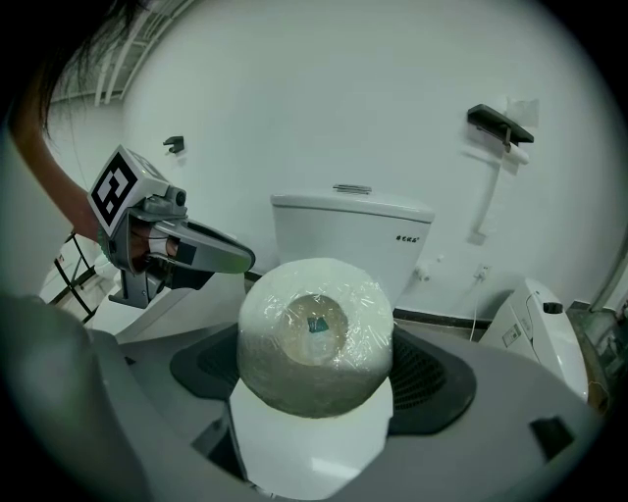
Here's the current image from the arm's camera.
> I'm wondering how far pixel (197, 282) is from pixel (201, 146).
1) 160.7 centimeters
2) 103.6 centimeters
2)
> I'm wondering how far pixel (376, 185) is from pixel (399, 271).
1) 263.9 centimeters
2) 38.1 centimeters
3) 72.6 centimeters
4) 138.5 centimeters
2)
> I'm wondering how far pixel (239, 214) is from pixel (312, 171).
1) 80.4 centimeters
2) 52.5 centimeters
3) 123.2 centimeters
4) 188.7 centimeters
2)
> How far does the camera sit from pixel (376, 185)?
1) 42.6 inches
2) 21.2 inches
2)
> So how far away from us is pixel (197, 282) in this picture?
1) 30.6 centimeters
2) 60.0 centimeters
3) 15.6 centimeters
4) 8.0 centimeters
3)
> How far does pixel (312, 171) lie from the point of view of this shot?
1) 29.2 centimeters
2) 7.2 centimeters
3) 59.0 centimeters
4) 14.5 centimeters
3)
